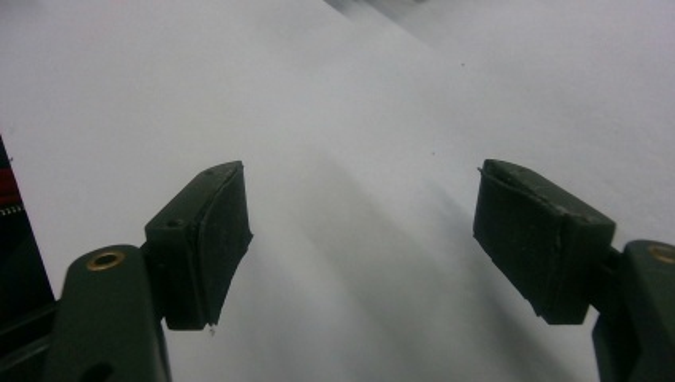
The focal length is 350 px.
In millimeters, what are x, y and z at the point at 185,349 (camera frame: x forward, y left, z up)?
(113, 50, -52)

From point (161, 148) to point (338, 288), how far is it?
10.0 centimetres

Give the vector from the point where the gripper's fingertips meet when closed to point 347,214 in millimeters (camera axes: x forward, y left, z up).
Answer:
(14, 5, -2)

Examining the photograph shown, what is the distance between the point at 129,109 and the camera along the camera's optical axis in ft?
0.549

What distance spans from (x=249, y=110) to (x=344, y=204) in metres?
0.061

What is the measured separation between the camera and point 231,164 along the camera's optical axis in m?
0.096

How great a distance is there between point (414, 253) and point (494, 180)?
4.0cm

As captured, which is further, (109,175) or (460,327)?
(109,175)

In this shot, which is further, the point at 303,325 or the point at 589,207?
the point at 303,325

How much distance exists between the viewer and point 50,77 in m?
0.195

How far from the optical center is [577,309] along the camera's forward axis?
2.83 inches

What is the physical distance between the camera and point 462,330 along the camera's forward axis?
0.105 meters

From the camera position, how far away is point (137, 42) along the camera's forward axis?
0.616ft

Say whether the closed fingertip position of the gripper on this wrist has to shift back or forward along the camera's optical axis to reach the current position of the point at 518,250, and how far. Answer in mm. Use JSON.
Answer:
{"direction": "back", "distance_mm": 32}

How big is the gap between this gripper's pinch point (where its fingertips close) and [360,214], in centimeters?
1.3

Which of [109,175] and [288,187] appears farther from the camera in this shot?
[109,175]

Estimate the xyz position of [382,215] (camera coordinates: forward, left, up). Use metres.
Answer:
(0.124, -0.016, -0.009)

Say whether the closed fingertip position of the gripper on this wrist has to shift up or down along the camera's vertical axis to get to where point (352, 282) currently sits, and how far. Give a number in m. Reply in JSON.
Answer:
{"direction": "down", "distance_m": 0.024}

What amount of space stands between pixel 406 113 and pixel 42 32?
0.776 ft

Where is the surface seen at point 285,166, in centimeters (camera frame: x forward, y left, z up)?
(13.4, 2.0, 0.9)

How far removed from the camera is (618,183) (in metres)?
0.114

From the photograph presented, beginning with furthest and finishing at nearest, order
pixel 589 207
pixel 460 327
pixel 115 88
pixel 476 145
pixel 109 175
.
pixel 115 88, pixel 109 175, pixel 476 145, pixel 460 327, pixel 589 207

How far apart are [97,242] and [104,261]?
87mm

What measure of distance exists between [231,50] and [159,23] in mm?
57

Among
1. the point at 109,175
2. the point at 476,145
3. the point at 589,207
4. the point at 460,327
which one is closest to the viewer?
the point at 589,207

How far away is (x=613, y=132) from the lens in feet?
0.396

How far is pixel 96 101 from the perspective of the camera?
0.176m
